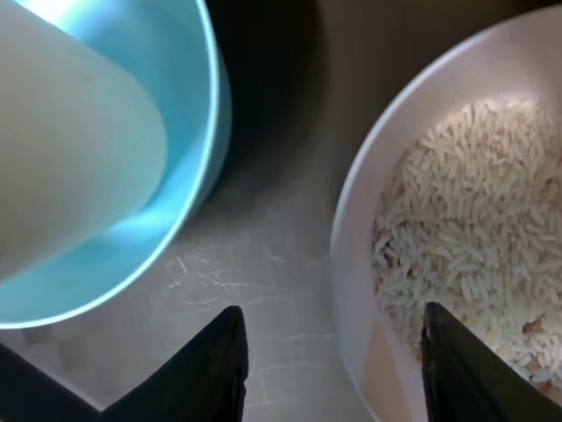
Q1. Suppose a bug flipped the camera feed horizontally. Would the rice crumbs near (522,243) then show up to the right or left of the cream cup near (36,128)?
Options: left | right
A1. left

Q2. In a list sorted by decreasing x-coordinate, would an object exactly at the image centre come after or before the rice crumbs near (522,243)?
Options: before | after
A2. after

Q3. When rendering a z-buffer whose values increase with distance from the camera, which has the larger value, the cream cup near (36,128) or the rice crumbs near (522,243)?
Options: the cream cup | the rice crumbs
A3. the rice crumbs

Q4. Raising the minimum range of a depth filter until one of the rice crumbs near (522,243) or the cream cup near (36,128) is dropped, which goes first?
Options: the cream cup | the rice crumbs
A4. the cream cup

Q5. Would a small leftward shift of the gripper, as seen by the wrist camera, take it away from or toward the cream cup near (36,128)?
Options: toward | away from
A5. toward

